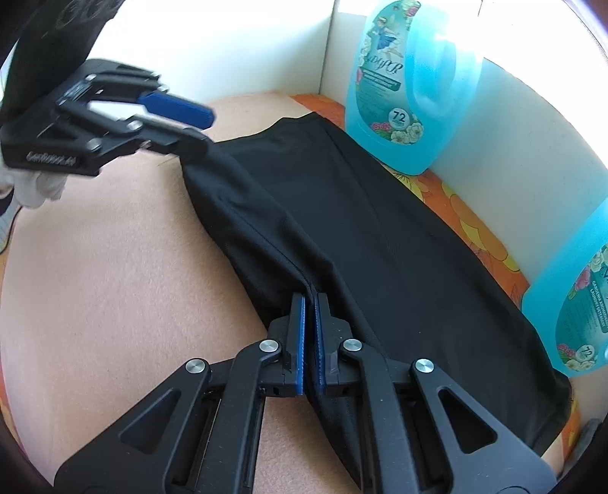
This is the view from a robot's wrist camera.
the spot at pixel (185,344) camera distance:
0.120 m
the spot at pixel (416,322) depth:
0.143 m
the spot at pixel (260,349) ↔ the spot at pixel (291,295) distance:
0.054 m
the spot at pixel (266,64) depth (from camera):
0.332 m
